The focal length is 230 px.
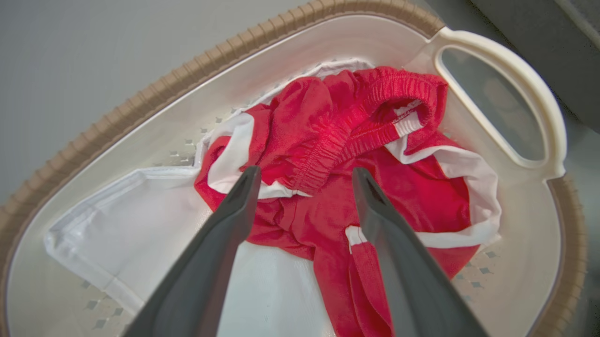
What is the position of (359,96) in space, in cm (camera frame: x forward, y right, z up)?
(16.9, 4.4, 4.8)

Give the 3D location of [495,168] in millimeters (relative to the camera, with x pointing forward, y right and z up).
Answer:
(160, 142, -6)

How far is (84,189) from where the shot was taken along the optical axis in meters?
0.12

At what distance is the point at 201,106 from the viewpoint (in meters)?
0.14

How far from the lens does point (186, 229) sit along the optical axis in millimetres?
185

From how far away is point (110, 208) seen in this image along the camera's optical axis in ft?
0.44

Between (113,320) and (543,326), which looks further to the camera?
(113,320)

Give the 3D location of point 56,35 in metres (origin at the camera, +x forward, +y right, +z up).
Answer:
(0.262, -0.305, 0.157)

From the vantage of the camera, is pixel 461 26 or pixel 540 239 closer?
pixel 540 239

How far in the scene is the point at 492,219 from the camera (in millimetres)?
163

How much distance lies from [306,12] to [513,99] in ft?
0.44

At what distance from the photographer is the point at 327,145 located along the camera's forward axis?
0.481 ft

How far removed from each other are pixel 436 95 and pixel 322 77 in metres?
0.08

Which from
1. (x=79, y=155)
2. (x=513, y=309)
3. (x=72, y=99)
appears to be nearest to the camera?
(x=79, y=155)

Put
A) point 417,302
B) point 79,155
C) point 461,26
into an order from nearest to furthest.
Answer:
point 417,302 → point 79,155 → point 461,26

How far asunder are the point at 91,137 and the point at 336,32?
0.499 ft

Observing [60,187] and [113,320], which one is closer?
[60,187]

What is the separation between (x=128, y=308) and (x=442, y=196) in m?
0.25

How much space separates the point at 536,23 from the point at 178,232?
43.8cm

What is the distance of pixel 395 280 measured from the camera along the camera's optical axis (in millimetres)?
63

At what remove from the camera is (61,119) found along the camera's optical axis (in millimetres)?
247

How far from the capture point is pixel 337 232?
196 millimetres

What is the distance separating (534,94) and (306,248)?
0.19m
